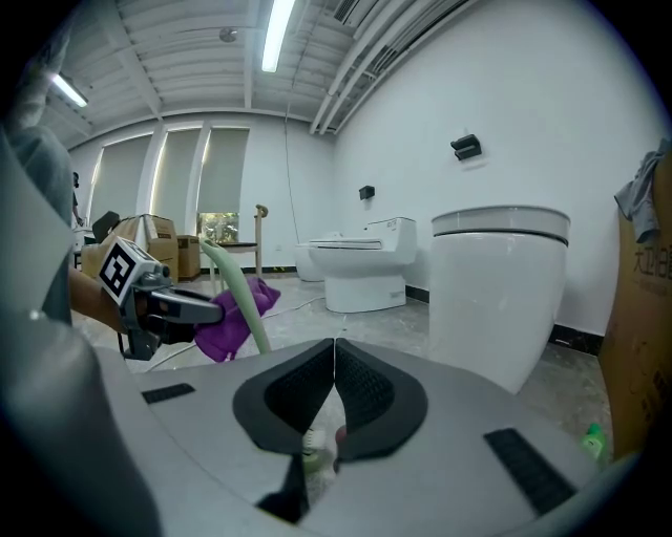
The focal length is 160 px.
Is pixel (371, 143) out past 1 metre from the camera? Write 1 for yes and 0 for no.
1
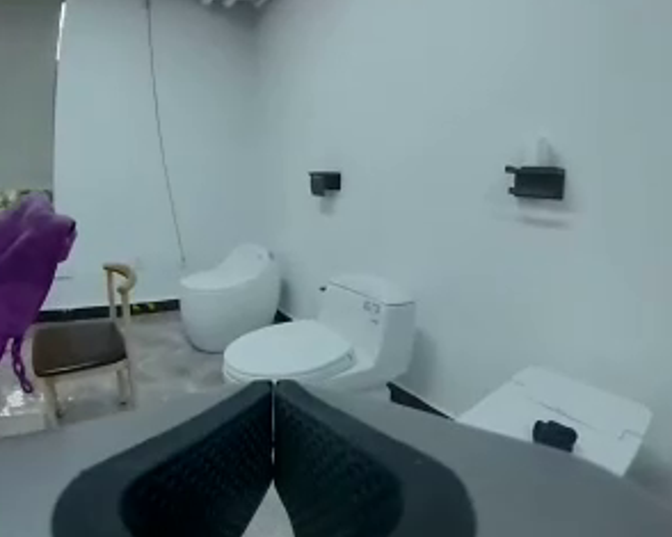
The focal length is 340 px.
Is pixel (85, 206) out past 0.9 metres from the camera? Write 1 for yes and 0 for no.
1
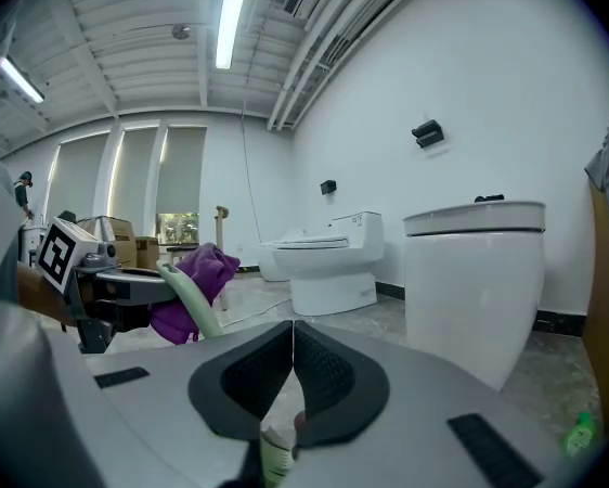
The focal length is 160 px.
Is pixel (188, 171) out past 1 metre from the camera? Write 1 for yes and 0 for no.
1
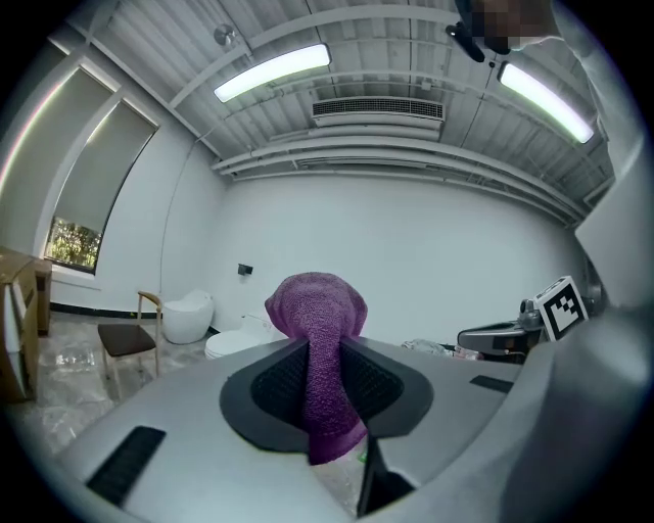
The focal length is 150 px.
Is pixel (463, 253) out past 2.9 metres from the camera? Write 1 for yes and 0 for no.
0
